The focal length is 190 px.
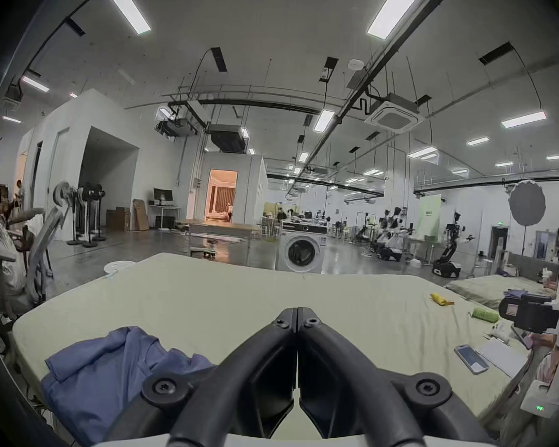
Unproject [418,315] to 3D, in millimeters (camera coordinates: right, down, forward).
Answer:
(602, 408, 617)

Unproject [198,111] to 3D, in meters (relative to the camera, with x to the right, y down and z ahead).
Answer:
(-2.240, -3.016, 4.304)

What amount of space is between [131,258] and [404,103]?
5.65 m

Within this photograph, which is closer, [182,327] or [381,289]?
[182,327]

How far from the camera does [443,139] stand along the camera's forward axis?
5.78 metres

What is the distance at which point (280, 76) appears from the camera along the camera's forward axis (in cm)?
492.0

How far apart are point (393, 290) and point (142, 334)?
1.19 metres

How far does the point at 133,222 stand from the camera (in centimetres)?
444.6

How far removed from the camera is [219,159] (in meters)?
7.12

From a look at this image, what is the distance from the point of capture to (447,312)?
60.5cm

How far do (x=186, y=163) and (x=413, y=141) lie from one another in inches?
381.18

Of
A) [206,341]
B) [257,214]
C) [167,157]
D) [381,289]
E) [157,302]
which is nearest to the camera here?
[206,341]

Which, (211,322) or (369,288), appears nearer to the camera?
(211,322)

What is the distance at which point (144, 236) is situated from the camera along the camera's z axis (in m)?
4.09

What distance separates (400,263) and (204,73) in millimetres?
8628

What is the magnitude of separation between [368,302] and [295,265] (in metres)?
1.68

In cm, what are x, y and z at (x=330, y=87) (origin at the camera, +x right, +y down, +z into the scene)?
(158.3, -449.3, 508.2)

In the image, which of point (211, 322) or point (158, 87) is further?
point (158, 87)

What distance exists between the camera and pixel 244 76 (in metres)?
5.03

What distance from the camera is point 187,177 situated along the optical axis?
634.7 cm

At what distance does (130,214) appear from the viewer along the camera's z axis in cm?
432.8

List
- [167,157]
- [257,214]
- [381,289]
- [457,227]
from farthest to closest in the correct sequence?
[257,214], [167,157], [457,227], [381,289]

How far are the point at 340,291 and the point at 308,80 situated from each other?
20.859 ft
